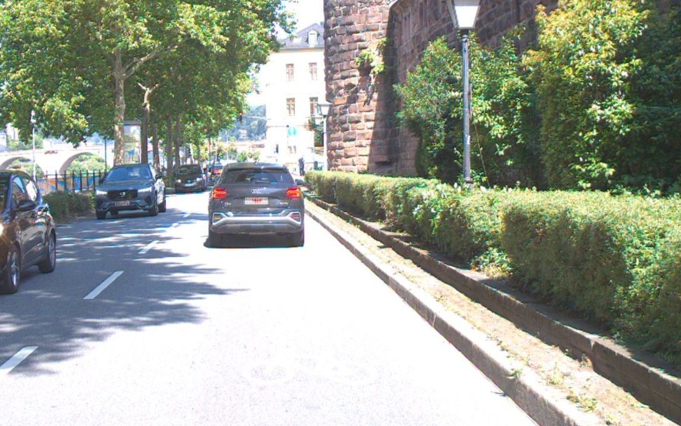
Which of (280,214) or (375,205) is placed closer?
(280,214)

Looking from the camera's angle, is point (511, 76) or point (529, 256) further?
point (511, 76)

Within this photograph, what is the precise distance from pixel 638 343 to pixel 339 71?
153 feet

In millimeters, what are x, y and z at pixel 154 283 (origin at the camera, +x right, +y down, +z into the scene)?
(-2393, 870, 12926)

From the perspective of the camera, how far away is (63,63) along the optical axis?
5321 cm

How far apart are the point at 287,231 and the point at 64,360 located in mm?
10034

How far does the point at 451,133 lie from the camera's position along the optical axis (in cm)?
2726

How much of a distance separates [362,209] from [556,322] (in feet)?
52.6

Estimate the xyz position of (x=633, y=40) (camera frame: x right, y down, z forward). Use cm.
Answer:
(525, -295, 1843)

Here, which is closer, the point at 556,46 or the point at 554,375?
the point at 554,375

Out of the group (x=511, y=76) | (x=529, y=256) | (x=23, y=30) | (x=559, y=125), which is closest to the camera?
(x=529, y=256)

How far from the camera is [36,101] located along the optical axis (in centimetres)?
4772

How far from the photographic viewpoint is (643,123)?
1800 cm

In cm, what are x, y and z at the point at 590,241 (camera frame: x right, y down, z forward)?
(178, 19, 738)

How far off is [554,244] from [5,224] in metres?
7.24

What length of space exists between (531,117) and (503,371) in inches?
716

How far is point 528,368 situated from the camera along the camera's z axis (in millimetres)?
6758

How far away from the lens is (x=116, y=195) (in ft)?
102

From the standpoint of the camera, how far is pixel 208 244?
62.6 feet

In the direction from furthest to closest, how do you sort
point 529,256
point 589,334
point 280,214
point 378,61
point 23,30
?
point 378,61
point 23,30
point 280,214
point 529,256
point 589,334

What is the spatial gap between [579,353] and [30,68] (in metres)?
44.8

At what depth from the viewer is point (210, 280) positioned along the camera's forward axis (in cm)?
1331

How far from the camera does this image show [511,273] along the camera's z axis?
412 inches
